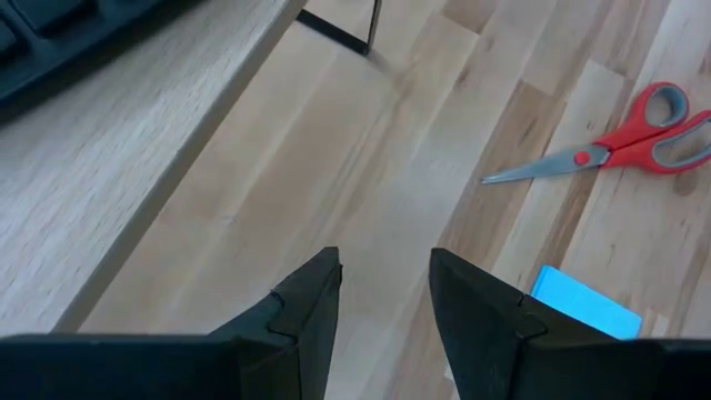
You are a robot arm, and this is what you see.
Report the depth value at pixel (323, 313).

3.1in

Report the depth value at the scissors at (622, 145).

10.9in

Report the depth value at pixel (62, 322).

4.0in

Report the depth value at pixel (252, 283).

9.8in

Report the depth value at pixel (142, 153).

4.4in

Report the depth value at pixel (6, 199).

4.2in

